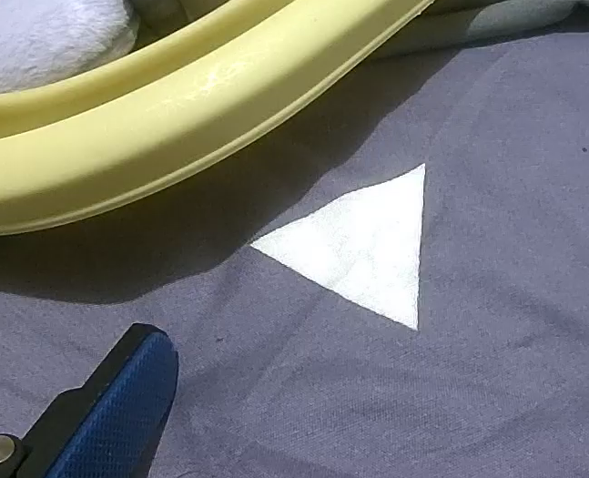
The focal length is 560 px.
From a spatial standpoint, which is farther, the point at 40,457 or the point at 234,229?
the point at 234,229

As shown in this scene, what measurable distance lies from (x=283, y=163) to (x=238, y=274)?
1.19 inches

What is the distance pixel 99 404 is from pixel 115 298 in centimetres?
3.8

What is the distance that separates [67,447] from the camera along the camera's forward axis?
0.077 m

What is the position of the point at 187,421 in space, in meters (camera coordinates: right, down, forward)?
(-0.022, 0.036, 0.107)

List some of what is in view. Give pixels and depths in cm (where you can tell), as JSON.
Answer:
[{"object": "pale yellow basin", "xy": [181, 139], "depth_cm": 9.7}, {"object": "purple plush ball", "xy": [45, 39]}]

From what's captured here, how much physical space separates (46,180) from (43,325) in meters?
0.040

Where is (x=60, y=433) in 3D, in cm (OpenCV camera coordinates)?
(-3.7, 3.0, 8.0)

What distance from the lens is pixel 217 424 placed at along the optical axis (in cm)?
10.5

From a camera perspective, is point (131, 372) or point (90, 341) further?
point (90, 341)

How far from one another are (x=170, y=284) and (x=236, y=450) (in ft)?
0.126

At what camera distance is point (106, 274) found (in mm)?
124

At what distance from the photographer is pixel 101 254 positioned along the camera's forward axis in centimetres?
12.6

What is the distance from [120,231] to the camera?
0.423 ft

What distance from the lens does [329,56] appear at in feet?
0.343

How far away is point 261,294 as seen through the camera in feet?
0.390

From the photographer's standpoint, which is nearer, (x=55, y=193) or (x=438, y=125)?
(x=55, y=193)

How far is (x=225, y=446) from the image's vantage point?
0.103 metres
